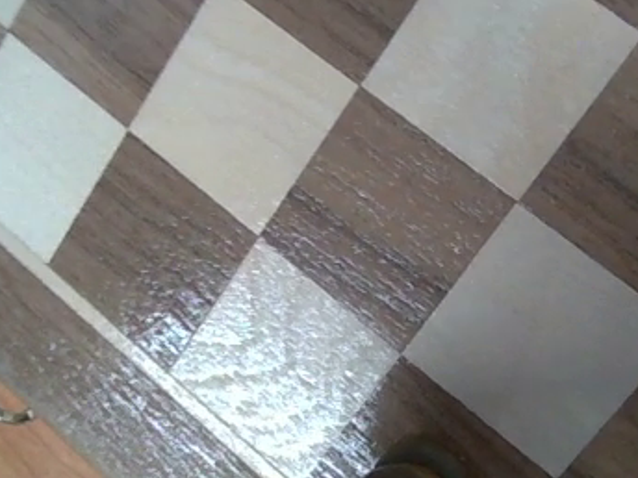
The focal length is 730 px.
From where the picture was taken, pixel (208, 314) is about 13 cm away.
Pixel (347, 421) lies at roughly 12 cm from the camera.
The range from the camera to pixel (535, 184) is 11 cm.
